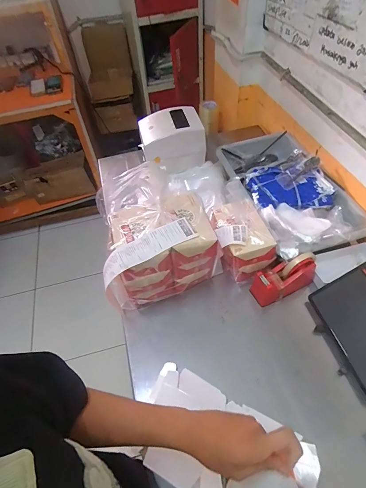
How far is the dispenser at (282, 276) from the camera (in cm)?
74.7
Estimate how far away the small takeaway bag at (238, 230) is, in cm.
79.6
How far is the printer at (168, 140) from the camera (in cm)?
106.7
